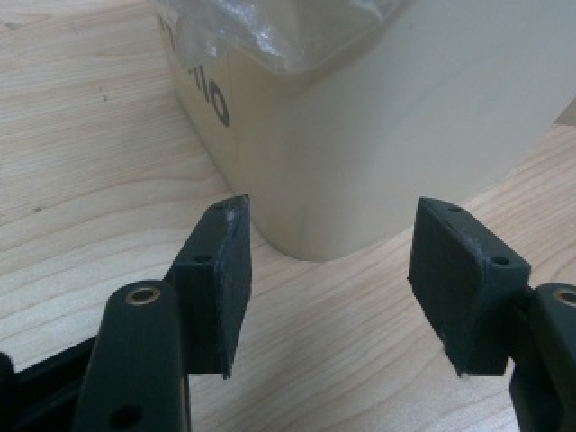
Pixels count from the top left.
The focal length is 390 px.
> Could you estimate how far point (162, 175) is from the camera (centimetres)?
Approx. 17.2 centimetres
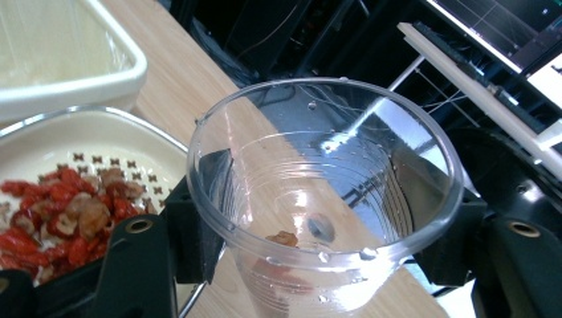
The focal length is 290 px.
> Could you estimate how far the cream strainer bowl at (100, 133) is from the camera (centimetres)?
Approx. 20.7 centimetres
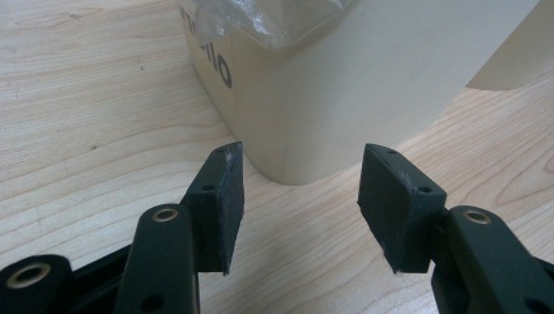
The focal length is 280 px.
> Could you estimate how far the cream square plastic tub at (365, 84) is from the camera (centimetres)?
Approx. 10.0 centimetres
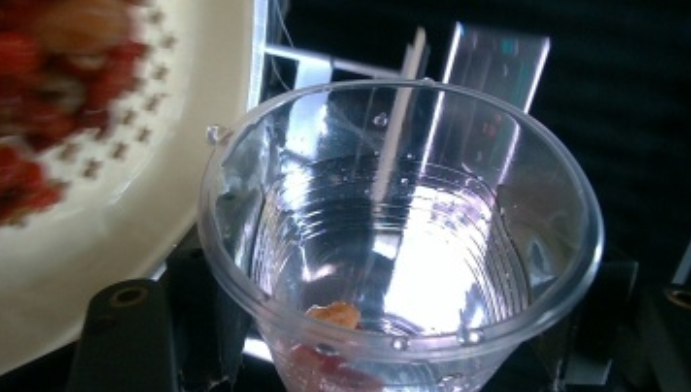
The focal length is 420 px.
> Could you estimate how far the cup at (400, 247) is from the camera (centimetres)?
Approx. 14.2 centimetres
